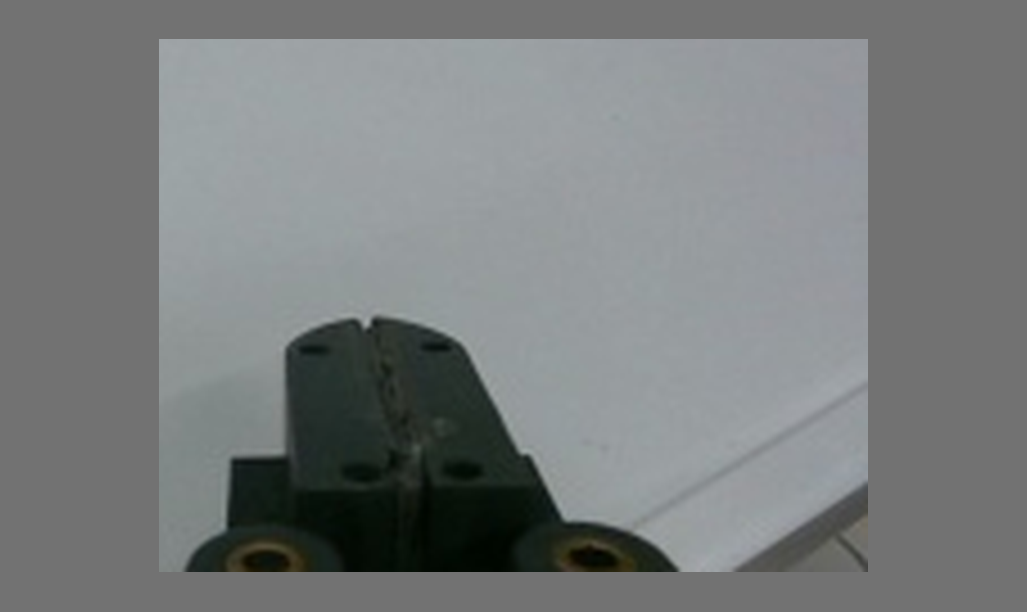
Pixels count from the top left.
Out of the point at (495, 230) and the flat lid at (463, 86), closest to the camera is the point at (495, 230).
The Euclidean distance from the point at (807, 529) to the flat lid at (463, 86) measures 3.7 in.
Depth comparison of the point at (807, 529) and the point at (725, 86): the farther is the point at (725, 86).
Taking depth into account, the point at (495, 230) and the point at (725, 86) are 2.3 in apart.
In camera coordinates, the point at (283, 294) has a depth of 4.9 in.
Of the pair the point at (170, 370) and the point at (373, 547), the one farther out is the point at (170, 370).
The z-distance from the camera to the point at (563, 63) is 7.2 in.
